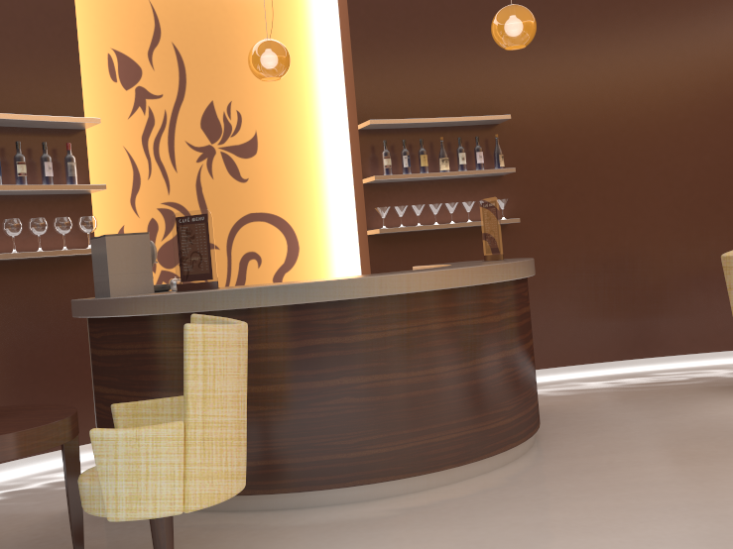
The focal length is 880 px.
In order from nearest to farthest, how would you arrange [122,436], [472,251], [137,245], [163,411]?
[122,436]
[163,411]
[137,245]
[472,251]

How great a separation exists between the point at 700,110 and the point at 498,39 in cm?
284

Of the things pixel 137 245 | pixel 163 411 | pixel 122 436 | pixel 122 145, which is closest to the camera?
pixel 122 436

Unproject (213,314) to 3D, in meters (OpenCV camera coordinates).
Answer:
(-0.75, 0.20, 4.31)

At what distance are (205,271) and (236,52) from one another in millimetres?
3473

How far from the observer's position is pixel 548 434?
18.0 ft

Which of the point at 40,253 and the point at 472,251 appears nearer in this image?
the point at 40,253

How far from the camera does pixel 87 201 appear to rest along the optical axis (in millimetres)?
6015

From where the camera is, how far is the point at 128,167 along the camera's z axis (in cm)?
696

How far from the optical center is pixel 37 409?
12.1 feet

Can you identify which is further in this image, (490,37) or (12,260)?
(490,37)

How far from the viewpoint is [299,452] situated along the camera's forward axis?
14.0 ft

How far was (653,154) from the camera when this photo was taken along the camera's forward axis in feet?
25.3

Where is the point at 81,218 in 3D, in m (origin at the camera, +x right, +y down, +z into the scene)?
(-1.89, -0.37, 5.83)

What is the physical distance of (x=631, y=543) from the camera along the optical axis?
3447mm

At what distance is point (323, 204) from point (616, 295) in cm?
269

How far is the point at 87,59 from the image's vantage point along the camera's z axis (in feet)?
22.4

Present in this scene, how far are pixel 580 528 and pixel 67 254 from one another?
3.64 meters

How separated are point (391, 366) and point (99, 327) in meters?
1.62

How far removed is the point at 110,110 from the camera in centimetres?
689

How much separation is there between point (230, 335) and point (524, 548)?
143 cm

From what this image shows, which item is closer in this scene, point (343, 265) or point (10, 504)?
point (10, 504)

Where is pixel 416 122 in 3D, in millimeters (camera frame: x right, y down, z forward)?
(400, -1229, 7071)
